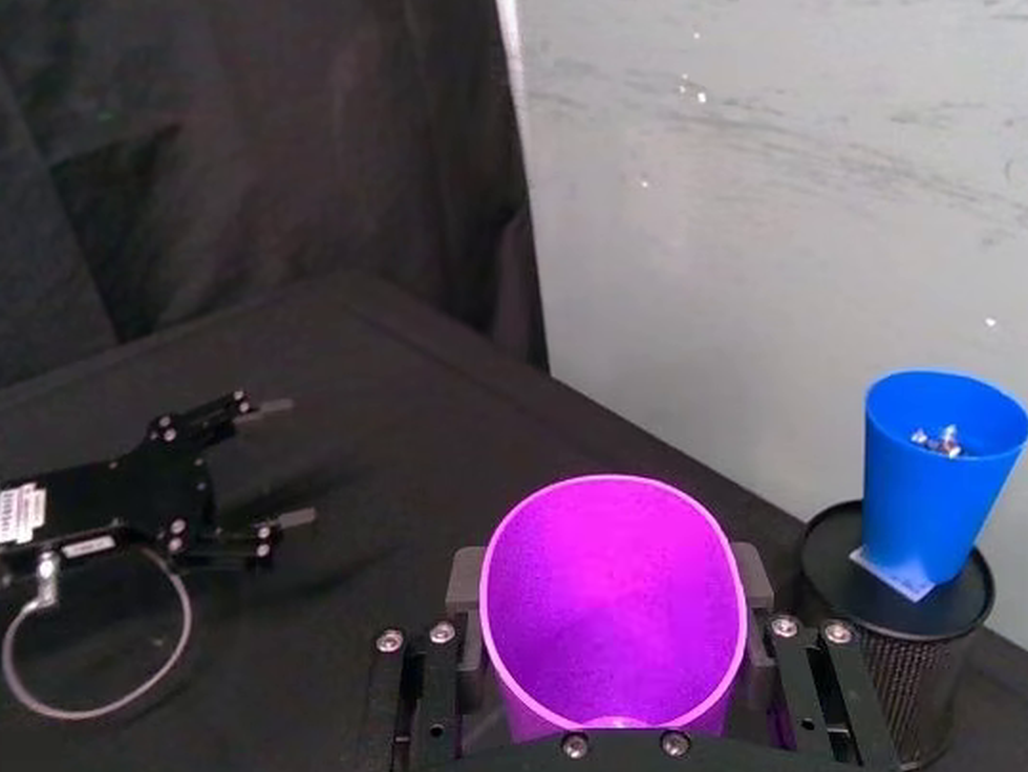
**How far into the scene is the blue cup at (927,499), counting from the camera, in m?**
0.303 meters.

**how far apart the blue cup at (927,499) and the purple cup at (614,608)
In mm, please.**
192 millimeters.

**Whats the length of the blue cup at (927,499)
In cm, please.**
9.2 centimeters.

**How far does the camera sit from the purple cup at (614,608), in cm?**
17.0 centimeters.

